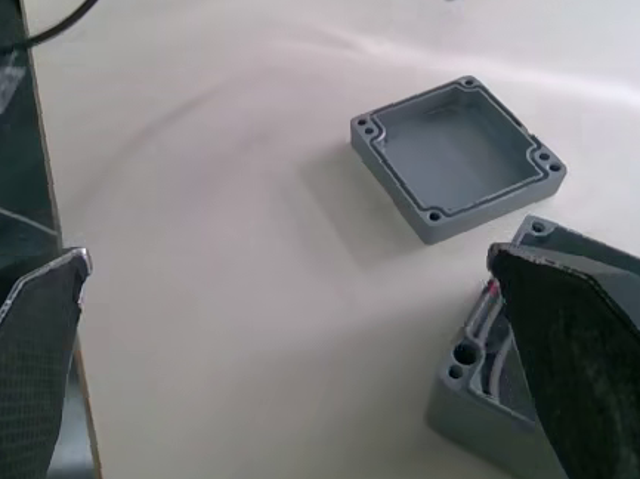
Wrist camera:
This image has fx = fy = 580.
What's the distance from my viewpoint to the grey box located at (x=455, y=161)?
around 0.275 m
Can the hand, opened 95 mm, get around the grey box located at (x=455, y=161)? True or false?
true
